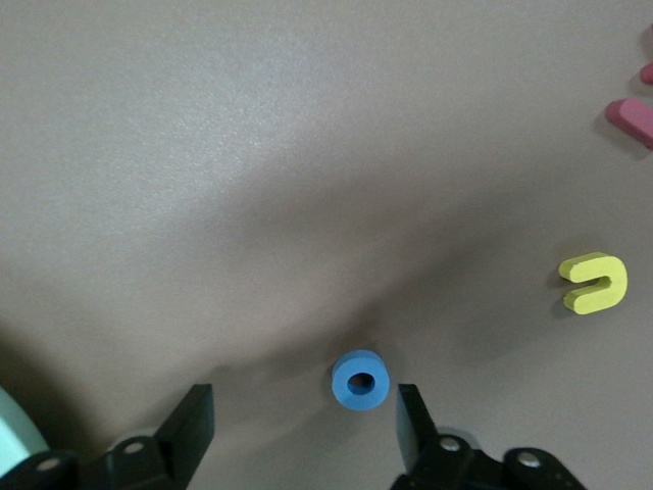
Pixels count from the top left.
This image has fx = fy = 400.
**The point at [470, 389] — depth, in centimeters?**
Its depth is about 18 cm.

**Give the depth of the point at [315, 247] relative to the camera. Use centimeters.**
Roughly 16 cm.

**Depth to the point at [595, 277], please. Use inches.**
The point at [595, 277] sits about 6 in away.

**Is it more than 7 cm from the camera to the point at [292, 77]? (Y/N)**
Y

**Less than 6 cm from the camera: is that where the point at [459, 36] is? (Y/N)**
N

